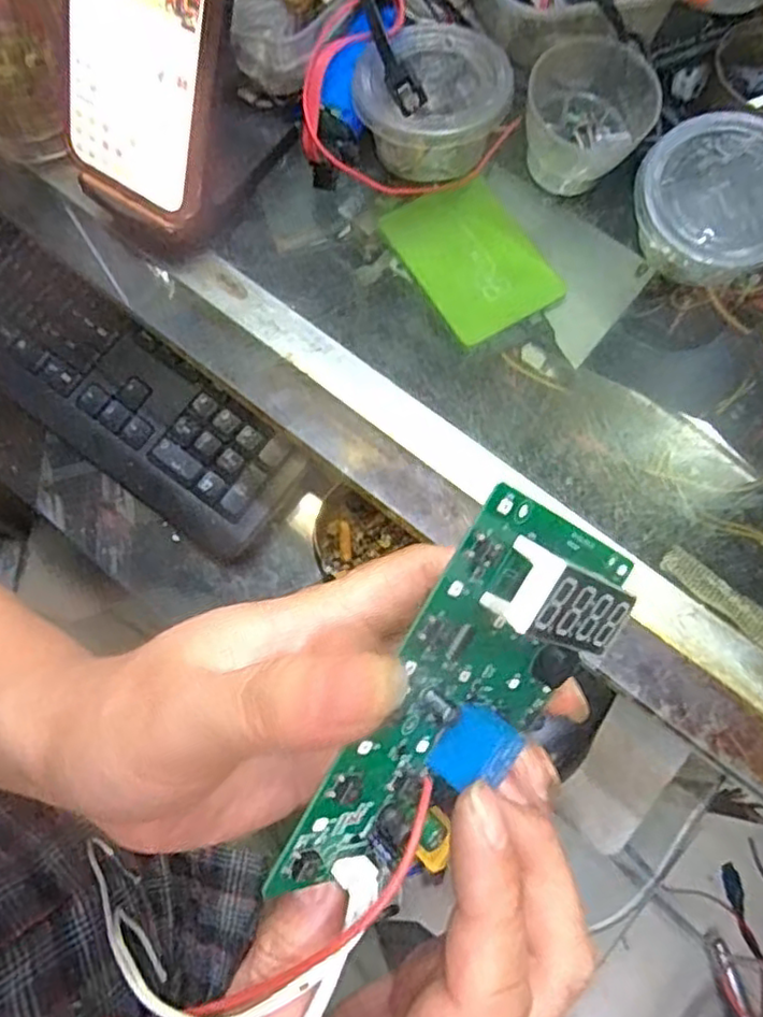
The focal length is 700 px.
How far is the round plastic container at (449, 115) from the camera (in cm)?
36.3
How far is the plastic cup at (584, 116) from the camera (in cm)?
36.2
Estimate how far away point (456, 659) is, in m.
0.180
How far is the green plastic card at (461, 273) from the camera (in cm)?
39.8
